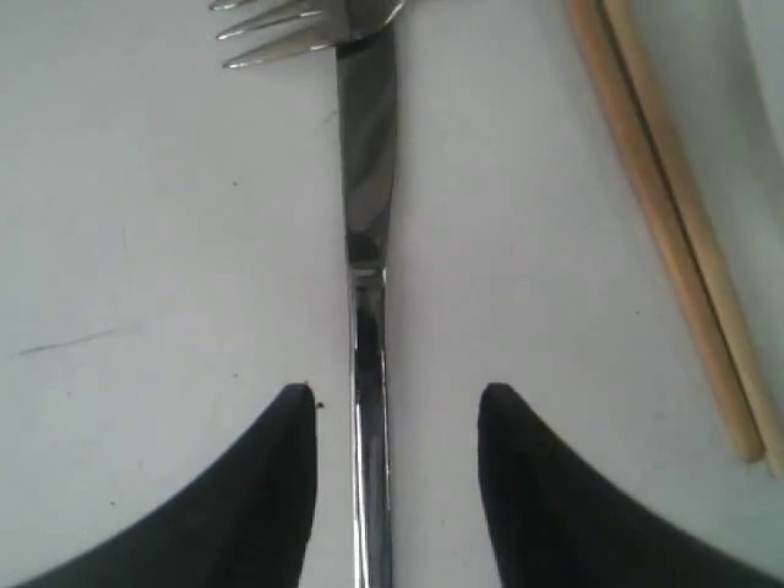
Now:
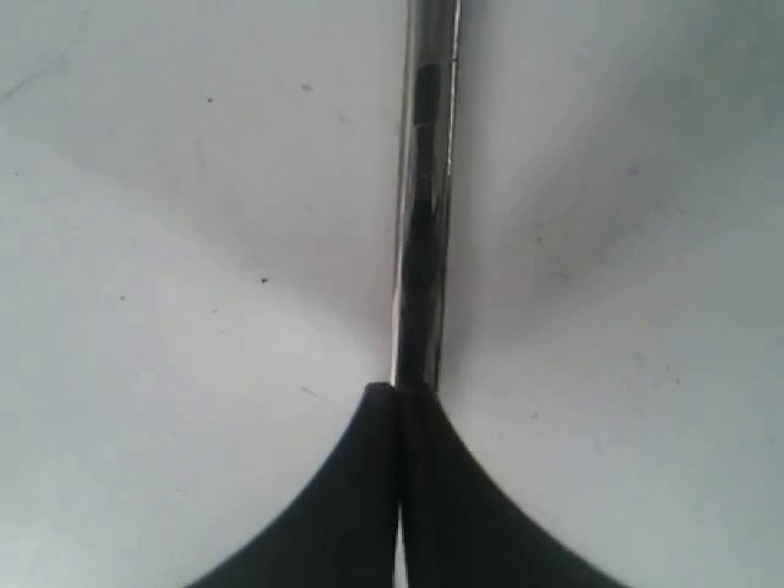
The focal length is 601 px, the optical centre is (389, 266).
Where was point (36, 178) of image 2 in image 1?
[85, 400]
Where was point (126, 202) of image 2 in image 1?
[148, 432]
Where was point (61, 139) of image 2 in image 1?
[116, 377]
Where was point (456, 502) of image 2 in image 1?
on the gripper
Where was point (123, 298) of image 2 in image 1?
[118, 504]
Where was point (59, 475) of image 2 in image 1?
out of view
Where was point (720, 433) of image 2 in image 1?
out of view
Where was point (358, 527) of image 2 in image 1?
on the gripper
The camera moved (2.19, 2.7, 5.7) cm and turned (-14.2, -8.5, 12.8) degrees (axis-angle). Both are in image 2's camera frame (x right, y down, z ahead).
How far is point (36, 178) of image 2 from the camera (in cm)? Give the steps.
Match in image 1: (85, 400)
Lens distortion: small
Corrected for the turn = (85, 400) rotated by (14.2, 8.5, -12.8) degrees = (215, 295)
Shift in x = 215 - 36 = 179 px
Pixels from centre = 215 - 389 = -174 px
Depth = (focal length × move right - pixels from centre × move ahead) / shift = (601 × 2.19 - (-174) × 5.7) / 179 = (1316.19 - (-991.8)) / 179 = 2307.99 / 179 = 12.9 cm
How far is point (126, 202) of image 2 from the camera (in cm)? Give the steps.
Match in image 1: (148, 432)
Lens distortion: small
Corrected for the turn = (148, 432) rotated by (14.2, 8.5, -12.8) degrees = (277, 312)
Shift in x = 277 - 126 = 151 px
Pixels from centre = 277 - 389 = -112 px
Depth = (focal length × move right - pixels from centre × move ahead) / shift = (601 × 2.19 - (-112) × 5.7) / 151 = (1316.19 - (-638.4)) / 151 = 1954.59 / 151 = 12.9 cm
